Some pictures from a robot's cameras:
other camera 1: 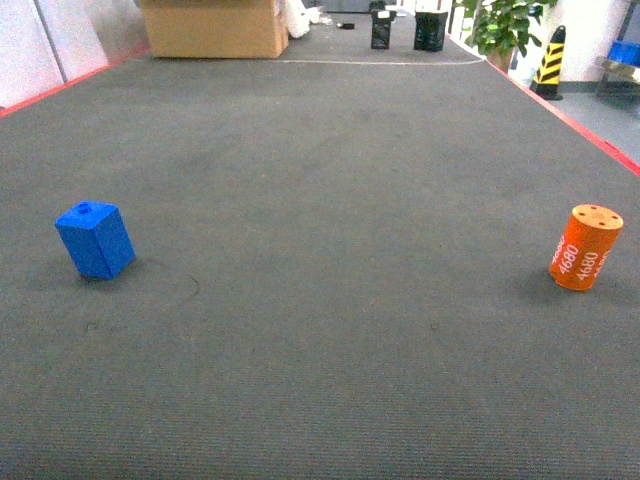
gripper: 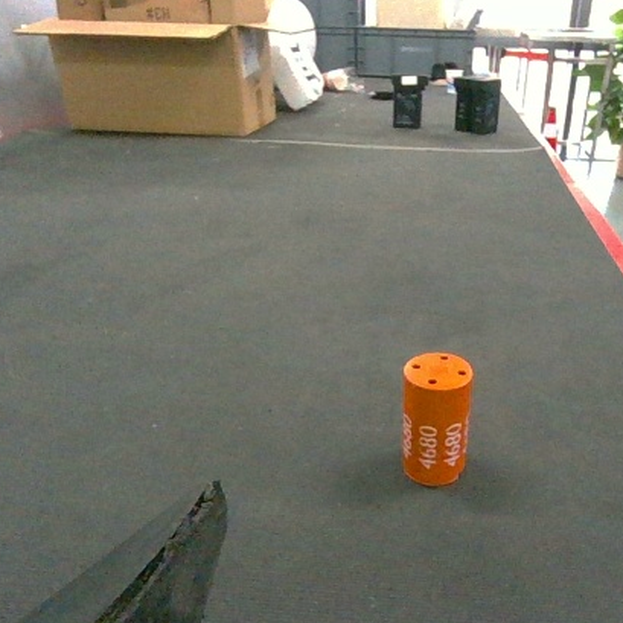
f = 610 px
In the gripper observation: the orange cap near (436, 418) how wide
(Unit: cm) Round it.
~4cm

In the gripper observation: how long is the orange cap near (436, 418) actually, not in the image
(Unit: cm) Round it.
~9cm

